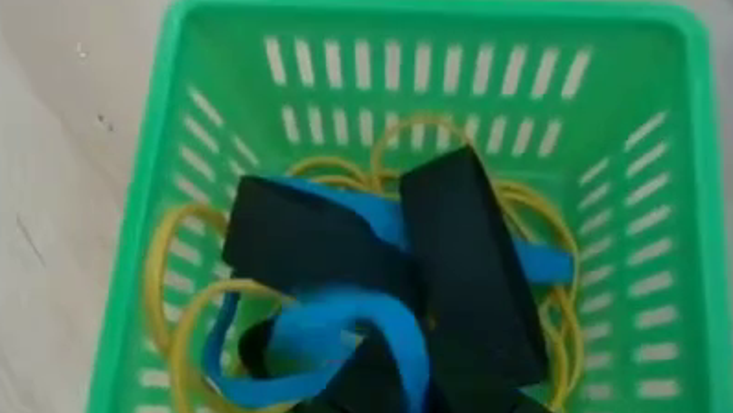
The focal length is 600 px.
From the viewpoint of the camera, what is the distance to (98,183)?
180 mm

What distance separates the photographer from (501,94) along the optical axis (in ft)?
0.483

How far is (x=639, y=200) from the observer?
0.441 ft

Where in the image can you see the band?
(540,259)

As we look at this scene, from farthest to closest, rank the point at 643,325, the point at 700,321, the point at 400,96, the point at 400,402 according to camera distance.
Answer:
the point at 400,96 → the point at 643,325 → the point at 700,321 → the point at 400,402

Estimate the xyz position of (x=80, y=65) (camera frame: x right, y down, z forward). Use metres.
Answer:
(-0.093, -0.045, 0.195)

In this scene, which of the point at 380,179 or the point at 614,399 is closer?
the point at 614,399

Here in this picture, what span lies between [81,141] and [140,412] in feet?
0.349

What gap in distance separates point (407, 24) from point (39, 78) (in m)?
0.130

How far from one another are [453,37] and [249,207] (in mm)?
58

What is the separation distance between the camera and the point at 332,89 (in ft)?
0.497

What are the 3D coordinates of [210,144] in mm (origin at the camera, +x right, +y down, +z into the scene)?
(-36, -14, 139)

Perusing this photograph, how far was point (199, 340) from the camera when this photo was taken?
5.00 inches

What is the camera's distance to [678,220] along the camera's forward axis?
0.118m

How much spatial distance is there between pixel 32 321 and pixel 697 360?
0.167m

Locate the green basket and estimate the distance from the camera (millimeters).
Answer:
(409, 28), 132 millimeters

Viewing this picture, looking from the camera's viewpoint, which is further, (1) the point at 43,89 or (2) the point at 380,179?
(1) the point at 43,89

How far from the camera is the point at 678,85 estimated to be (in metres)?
0.124

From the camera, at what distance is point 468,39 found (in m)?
0.133
